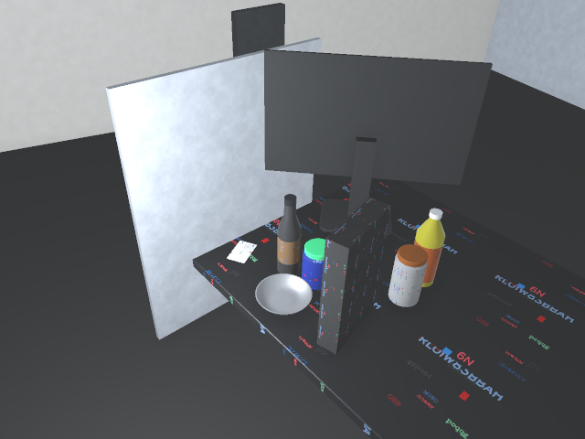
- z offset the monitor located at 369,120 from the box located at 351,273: 1.1 feet
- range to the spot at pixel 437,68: 4.0 feet
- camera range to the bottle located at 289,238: 4.0 feet
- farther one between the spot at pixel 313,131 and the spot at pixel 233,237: The spot at pixel 233,237
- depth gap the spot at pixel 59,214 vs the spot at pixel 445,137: 4.1 feet
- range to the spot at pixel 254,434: 5.3 feet
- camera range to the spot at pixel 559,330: 3.9 feet
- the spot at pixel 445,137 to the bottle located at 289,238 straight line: 1.7 feet
